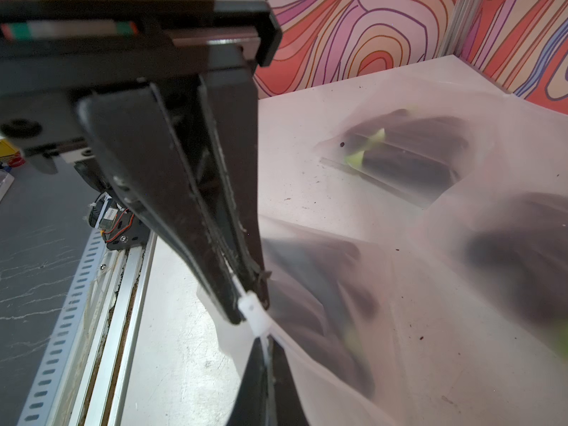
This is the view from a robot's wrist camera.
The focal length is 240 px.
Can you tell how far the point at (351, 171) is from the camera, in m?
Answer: 0.432 metres
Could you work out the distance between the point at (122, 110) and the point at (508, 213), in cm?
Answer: 39.8 centimetres
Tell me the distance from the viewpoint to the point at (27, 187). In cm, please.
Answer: 52.5 centimetres
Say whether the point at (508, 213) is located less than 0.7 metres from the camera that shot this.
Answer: yes
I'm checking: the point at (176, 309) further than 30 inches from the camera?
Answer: no
